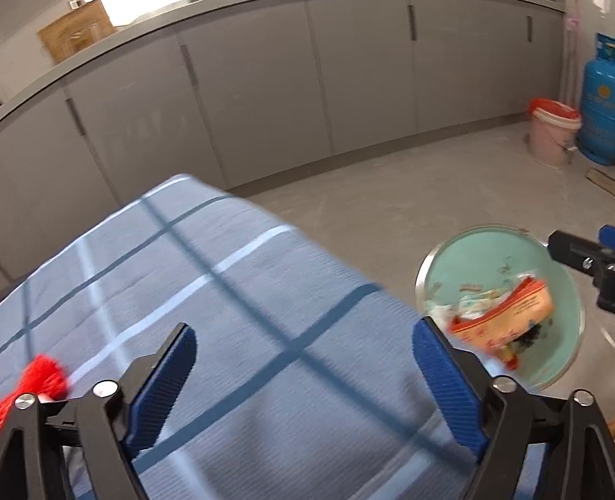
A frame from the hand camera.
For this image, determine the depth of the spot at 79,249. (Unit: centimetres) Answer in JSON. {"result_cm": 32.5}
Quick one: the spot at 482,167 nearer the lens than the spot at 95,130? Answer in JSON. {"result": false}
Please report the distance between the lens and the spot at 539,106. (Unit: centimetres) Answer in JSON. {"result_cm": 102.9}
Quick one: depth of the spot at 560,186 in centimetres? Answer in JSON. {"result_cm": 99.5}
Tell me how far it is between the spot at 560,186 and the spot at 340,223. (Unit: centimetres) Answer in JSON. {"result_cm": 98.5}
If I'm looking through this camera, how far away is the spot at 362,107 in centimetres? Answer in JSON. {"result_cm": 112.1}
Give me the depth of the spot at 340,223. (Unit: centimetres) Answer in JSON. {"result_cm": 105.5}
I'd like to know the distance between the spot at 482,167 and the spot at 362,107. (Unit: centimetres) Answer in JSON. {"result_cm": 57.4}
